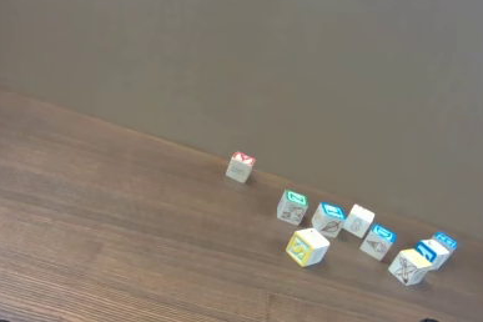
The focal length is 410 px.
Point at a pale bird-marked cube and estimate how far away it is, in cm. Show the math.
Pixel: (307, 247)
Opposite edges: (294, 233), (320, 258)
Span in the image = sqrt((320 - 294)**2 + (258 - 233)**2) = 36 px
True span ~ 3.9 cm
Depth = focal length * true span / span in the image = 410 * 3.9 / 36 = 44.4 cm
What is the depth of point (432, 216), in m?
0.665
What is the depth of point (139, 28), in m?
0.540
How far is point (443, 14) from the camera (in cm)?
51.4
